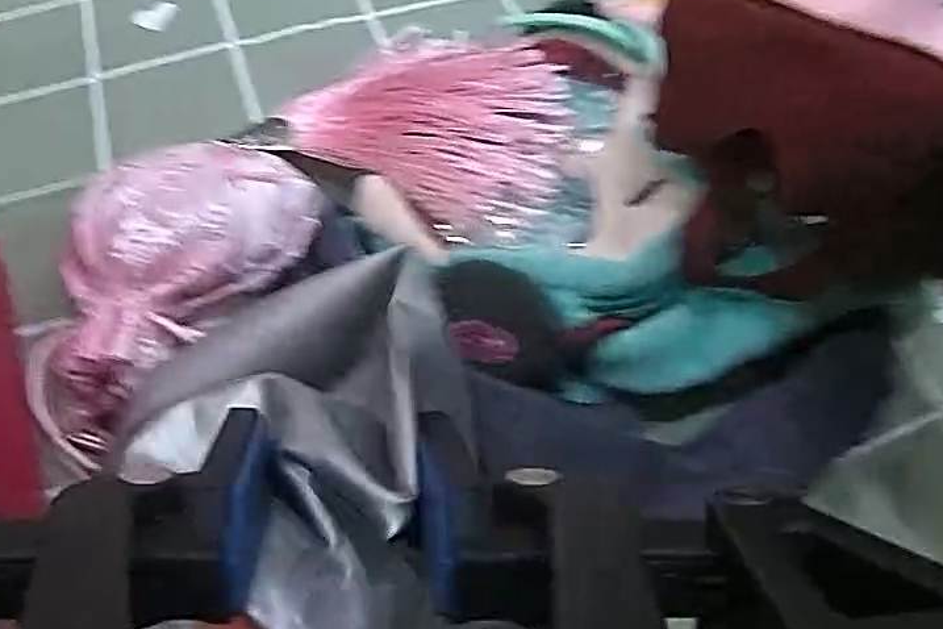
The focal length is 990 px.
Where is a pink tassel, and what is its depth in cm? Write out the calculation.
Pixel: (464, 125)
Edge pixels: (289, 126), (565, 140)
Span in the image = sqrt((565 - 289)**2 + (140 - 126)**2) = 276 px
Physical span ~ 7.3 cm
Distance from the camera = focal length * physical span / span in the image = 990 * 7.3 / 276 = 26.2 cm
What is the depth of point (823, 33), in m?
0.170
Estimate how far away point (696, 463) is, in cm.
18.9
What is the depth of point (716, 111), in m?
0.193
